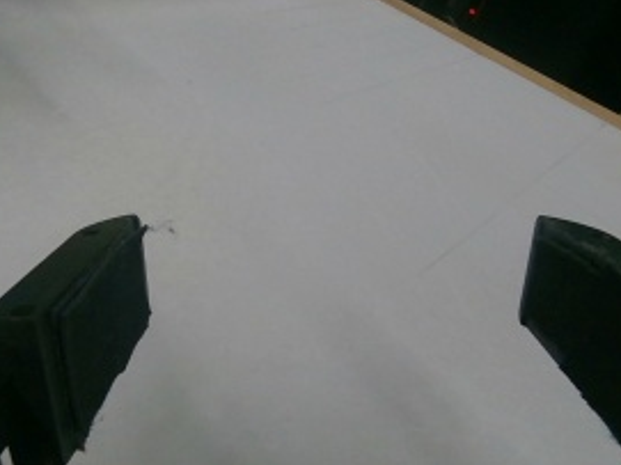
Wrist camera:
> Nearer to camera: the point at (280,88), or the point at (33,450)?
the point at (33,450)
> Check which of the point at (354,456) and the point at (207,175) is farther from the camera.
the point at (207,175)
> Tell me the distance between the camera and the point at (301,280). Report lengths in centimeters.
roughly 19.3 cm
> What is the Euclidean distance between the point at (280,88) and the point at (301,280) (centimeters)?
roughly 15.4 cm
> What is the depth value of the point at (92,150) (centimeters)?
roughly 21.8 cm
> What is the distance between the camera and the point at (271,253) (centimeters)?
roughly 19.9 cm
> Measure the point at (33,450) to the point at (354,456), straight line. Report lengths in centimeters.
roughly 10.1 cm
